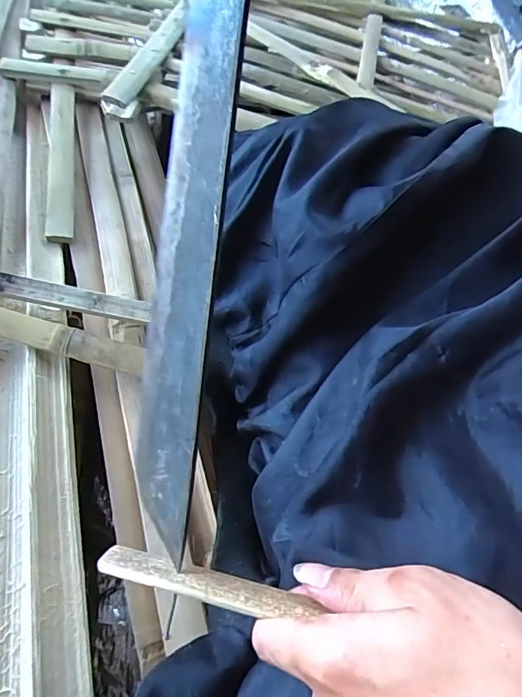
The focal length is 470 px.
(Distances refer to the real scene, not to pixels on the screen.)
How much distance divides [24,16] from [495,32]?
0.710 metres

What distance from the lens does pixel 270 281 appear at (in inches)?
13.85

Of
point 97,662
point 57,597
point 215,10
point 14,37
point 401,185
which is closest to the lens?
point 215,10

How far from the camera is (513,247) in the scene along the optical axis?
0.296m

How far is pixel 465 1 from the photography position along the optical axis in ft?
2.874

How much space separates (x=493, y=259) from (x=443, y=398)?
0.097m

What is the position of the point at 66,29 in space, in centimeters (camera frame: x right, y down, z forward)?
(-23.1, -37.7, 55.2)

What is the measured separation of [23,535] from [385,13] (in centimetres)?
82.0

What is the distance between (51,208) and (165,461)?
0.319 meters

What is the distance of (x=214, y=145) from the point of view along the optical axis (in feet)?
0.553

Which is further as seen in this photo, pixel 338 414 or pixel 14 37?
pixel 14 37

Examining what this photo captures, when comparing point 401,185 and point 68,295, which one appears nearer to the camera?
point 401,185

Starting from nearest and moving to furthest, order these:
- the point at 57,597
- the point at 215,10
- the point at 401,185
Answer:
the point at 215,10 < the point at 57,597 < the point at 401,185

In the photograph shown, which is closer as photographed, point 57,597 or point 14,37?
point 57,597

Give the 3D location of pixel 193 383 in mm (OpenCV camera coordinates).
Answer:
(-29, 15, 198)

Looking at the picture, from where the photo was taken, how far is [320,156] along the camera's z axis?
336 millimetres

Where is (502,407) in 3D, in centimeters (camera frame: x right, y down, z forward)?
(13.6, 3.3, 26.2)

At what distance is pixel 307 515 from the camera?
28.9cm

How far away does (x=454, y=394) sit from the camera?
0.284 metres

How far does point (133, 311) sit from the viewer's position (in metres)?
0.365

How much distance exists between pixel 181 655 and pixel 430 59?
31.07 inches

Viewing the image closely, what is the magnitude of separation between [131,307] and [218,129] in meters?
0.221

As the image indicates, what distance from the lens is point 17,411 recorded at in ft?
1.066
